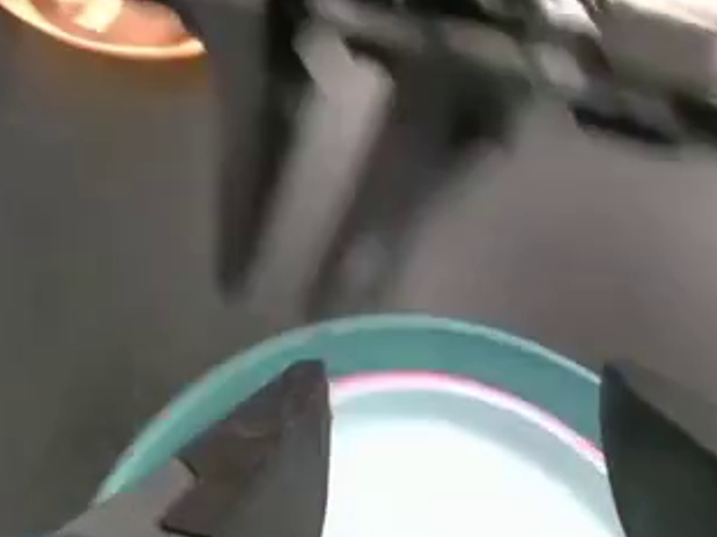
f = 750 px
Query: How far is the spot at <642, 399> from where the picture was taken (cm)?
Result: approximately 8.9 cm
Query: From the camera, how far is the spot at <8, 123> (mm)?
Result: approximately 375 mm
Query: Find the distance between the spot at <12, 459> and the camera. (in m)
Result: approximately 0.268 m
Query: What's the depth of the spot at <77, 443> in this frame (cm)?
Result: approximately 27.9 cm
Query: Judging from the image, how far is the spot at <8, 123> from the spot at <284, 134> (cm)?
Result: approximately 23.2 cm
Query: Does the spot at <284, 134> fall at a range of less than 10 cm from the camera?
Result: no
